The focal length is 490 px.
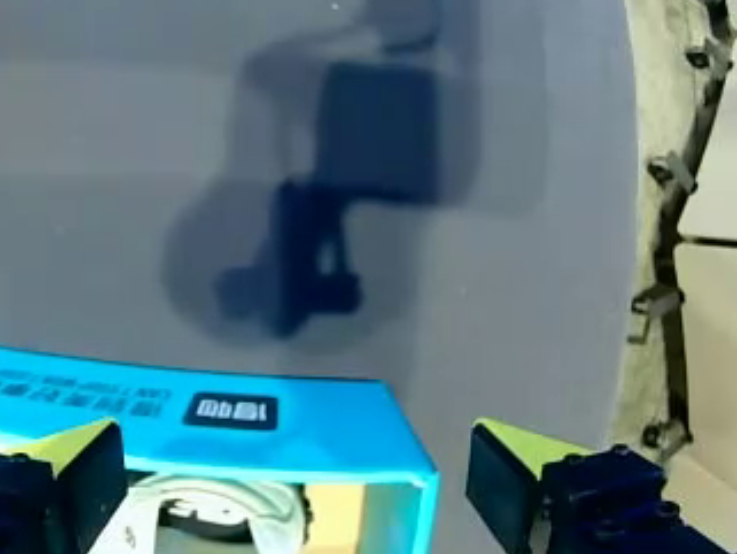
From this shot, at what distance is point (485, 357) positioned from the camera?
387mm

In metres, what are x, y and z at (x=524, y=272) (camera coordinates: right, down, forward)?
(0.128, -0.002, 0.384)

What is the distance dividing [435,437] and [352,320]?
0.125m

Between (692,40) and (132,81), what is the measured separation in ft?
5.755

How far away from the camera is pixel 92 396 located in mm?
270

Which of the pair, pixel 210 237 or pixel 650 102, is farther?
pixel 650 102

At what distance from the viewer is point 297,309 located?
0.355 m

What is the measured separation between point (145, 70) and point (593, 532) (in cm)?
37.6

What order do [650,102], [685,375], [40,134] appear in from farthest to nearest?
[685,375] > [650,102] > [40,134]

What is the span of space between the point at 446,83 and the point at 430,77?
0.046ft

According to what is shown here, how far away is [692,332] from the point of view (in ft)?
3.869

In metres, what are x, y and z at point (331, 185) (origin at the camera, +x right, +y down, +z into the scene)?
(-0.026, -0.067, 0.349)

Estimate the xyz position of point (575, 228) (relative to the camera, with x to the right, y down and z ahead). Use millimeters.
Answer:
(178, -38, 389)

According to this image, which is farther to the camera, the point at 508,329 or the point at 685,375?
the point at 685,375

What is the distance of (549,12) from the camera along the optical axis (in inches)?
14.35

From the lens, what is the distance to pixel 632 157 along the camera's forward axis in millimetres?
394

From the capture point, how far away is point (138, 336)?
0.337m

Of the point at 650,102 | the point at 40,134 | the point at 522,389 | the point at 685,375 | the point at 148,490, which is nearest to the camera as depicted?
the point at 148,490

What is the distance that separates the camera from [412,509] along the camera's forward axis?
0.252 metres

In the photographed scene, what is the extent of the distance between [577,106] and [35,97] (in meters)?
0.454

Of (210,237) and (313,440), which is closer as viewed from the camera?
(313,440)

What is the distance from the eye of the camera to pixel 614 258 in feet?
1.313

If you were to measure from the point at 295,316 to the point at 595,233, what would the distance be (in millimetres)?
266
